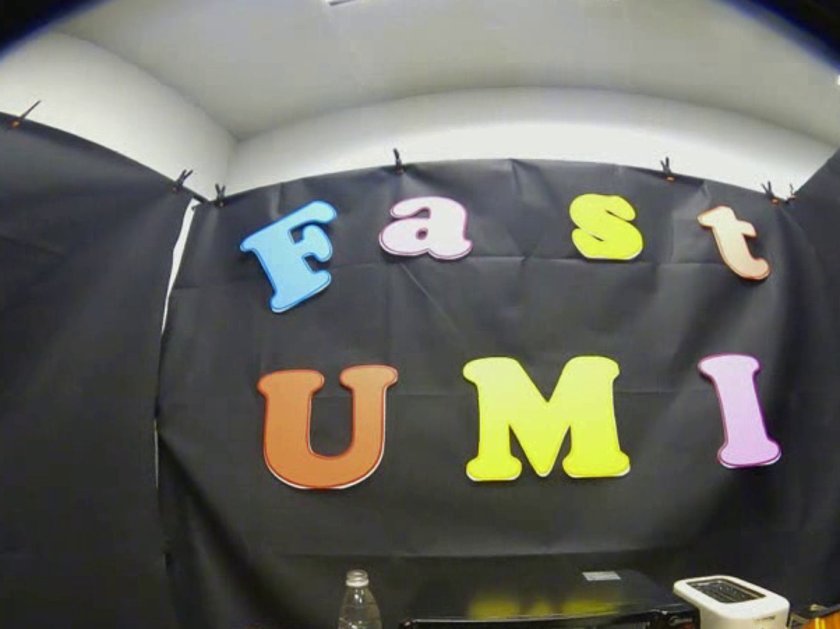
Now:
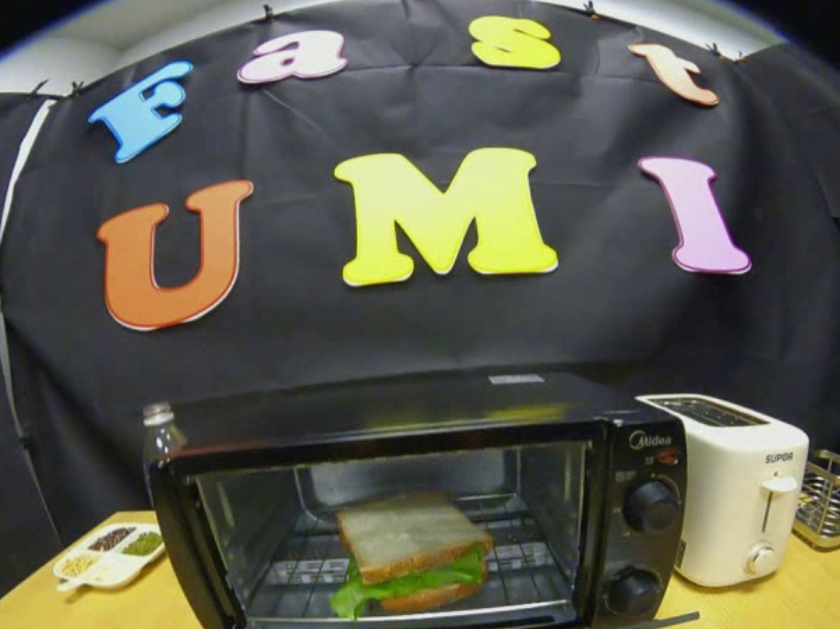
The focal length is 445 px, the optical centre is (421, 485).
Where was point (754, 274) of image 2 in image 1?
[782, 460]
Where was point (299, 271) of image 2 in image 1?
[430, 459]
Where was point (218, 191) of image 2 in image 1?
[367, 373]
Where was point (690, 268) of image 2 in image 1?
[730, 465]
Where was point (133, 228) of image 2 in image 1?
[292, 389]
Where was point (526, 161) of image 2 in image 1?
[612, 370]
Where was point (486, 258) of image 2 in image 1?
[576, 464]
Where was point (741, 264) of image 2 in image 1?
[772, 455]
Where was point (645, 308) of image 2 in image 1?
[692, 504]
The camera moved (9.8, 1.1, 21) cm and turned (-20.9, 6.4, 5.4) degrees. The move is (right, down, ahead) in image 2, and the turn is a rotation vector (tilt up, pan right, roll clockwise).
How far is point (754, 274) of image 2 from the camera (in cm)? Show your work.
In image 1: (782, 460)
Lens distortion: too large to triangulate
Depth ~ 52.5 cm
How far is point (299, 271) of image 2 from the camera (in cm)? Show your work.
In image 1: (430, 459)
Lens distortion: too large to triangulate
Depth ~ 59.7 cm
